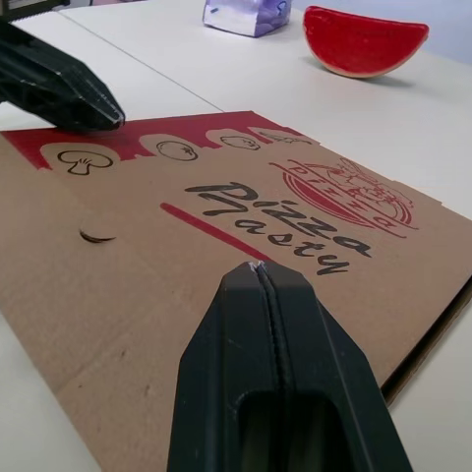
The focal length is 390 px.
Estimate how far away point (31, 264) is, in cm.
11.9
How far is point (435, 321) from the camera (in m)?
0.129
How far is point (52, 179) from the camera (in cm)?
15.0
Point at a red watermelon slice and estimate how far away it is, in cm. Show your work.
Position in the image: (357, 46)
Opposite edges: (306, 37), (412, 54)
Size in pixels = sqrt((412 - 306)^2 + (54 - 37)^2) = 107 px
Real size: about 12.5 cm
Depth = focal length * real size / size in pixels = 390 * 12.5 / 107 = 45.6 cm
